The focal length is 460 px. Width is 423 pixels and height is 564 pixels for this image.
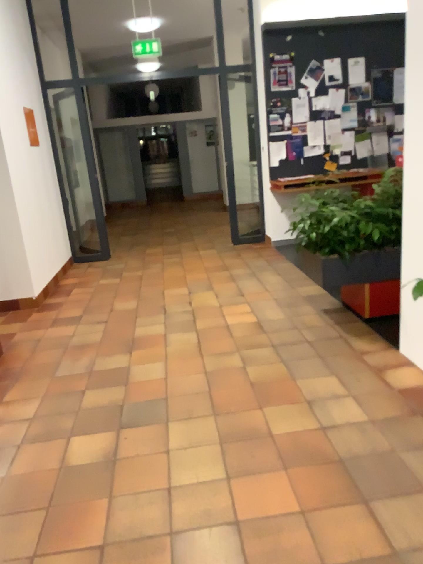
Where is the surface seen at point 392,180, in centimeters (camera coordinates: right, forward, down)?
(128, 325, -67)

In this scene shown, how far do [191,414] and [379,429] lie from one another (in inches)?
37.5

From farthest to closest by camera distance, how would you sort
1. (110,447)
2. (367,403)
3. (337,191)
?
(337,191)
(367,403)
(110,447)

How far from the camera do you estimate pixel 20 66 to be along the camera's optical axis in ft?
15.6

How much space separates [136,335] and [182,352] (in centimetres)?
56

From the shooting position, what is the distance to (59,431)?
2.45 meters

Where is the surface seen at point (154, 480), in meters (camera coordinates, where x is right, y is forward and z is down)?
(-0.25, 2.02, 0.90)

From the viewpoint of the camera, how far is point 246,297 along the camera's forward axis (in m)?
4.28

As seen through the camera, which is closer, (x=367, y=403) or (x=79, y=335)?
(x=367, y=403)

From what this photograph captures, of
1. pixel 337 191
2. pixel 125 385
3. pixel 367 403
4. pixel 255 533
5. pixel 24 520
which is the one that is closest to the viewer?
pixel 255 533

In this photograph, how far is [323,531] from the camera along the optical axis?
5.46 feet

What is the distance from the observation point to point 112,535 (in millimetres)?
1742

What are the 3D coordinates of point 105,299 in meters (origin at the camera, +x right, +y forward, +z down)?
(-1.05, 4.60, 0.24)

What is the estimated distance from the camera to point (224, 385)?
9.03ft

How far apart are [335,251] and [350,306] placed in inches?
23.1

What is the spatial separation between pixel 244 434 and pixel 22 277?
3125 mm

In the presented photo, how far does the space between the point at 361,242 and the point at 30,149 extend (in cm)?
351

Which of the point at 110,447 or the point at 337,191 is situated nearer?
the point at 110,447

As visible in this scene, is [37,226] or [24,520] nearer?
[24,520]

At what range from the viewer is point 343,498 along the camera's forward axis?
1.81 m

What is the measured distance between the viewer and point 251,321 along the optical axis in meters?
3.69

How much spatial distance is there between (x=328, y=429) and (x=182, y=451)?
71cm

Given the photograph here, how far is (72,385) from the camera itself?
294 cm
